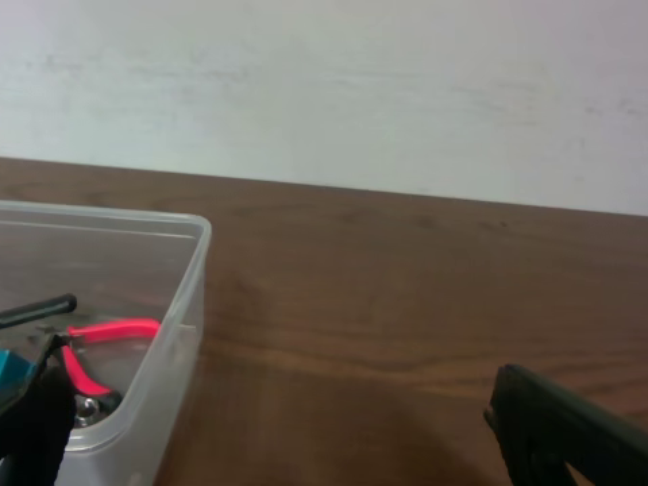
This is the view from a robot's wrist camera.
Between the spot at pixel (49, 454) and the spot at pixel (554, 154), the greater distance from the camera belongs to the spot at pixel (554, 154).
The distance between the camera and the spot at pixel (604, 230) comes out to 57.3 cm.
The spot at pixel (50, 304) appears at a camera distance of 31.7 cm.
The photo places the spot at pixel (173, 154) at a depth of 60.1 cm.
Measured point to point, the spot at pixel (554, 154) and the spot at pixel (50, 304) are 59.2 cm apart.
The estimated depth of the spot at pixel (358, 108) from the camera is 56.1 cm.
